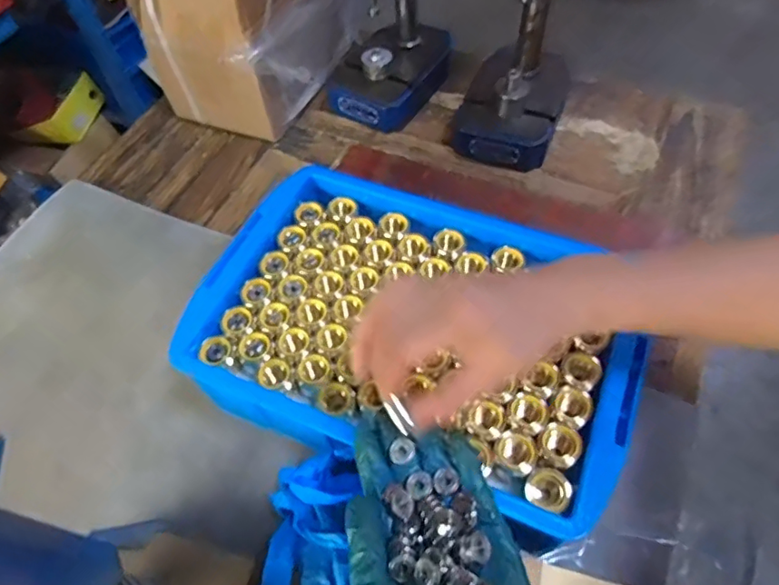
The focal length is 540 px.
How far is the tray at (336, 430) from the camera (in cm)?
45.9
